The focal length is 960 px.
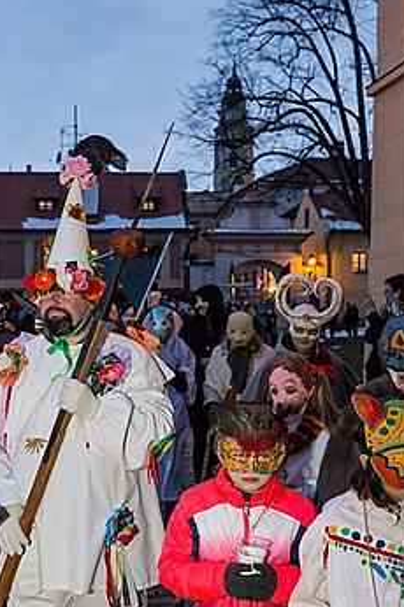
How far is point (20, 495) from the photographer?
3785 mm

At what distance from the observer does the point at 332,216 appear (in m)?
43.1

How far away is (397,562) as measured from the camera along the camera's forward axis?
2.87 m

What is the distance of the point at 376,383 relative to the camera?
15.2 ft

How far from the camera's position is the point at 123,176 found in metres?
44.5

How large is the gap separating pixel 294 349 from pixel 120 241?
1.90 m

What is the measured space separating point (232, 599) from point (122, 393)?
98 centimetres

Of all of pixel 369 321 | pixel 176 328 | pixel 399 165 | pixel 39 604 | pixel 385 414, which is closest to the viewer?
pixel 385 414

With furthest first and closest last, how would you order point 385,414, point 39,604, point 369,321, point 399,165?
point 399,165 → point 369,321 → point 39,604 → point 385,414

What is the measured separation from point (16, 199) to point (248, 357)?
4019 centimetres

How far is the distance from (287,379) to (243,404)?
141 centimetres

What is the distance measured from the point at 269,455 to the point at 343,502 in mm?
331

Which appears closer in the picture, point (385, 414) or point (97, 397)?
point (385, 414)

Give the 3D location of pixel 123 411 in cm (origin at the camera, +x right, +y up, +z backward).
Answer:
(-31, -42, -376)

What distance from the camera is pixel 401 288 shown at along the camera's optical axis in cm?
768

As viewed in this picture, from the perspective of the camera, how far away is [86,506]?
149 inches

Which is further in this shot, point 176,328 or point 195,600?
point 176,328

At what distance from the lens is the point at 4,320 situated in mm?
12108

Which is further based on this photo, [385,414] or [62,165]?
[62,165]

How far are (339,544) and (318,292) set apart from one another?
2949mm

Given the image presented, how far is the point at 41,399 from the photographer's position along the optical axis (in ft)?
13.0

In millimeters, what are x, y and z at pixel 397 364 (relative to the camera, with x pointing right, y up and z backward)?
(925, -285, -4528)

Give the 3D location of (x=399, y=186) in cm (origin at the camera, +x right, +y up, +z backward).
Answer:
(269, 159, -1295)
